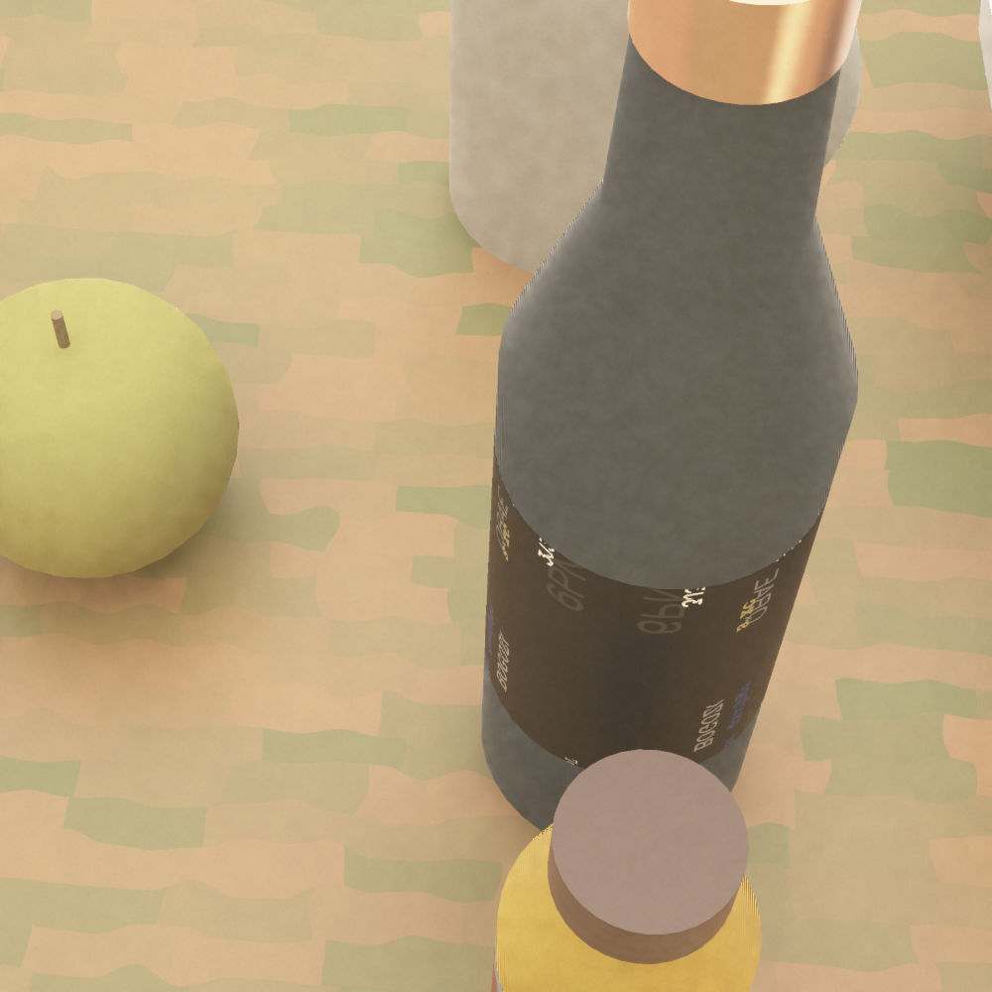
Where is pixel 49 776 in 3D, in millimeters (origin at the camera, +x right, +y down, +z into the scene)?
(-99, 62, 426)

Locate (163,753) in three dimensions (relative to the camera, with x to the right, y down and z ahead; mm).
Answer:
(-74, 58, 430)

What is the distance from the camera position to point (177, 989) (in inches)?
15.77

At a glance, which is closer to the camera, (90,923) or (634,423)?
(634,423)

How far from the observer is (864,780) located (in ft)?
1.413

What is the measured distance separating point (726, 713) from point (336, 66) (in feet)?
0.836

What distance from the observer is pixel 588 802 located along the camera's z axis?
11.61 inches

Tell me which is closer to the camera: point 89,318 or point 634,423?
point 634,423

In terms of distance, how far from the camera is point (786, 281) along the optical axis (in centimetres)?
28.2

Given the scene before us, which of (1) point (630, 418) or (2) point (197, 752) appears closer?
(1) point (630, 418)

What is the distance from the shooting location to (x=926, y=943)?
0.410 m

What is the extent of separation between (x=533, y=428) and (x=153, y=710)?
0.163m

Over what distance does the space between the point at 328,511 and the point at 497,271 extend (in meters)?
0.086

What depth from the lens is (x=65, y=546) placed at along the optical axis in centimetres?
41.6

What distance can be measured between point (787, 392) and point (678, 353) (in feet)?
0.067

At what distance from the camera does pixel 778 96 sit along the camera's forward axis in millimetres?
247

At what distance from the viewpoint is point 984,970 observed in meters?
0.407
